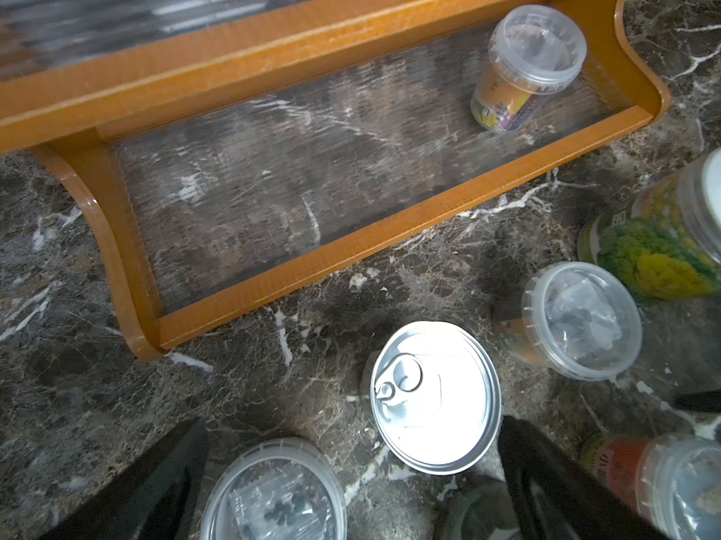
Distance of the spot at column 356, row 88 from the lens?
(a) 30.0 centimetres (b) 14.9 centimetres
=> a
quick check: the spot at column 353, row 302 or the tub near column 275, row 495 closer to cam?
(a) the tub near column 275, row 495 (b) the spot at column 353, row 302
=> a
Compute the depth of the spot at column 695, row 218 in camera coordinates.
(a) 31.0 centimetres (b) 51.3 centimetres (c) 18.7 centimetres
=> c
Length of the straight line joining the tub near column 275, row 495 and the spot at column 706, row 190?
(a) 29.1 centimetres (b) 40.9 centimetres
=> a
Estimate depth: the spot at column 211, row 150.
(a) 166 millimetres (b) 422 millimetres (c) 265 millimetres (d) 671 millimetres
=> c
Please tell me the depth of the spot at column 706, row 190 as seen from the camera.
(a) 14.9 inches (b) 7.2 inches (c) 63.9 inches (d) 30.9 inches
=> b
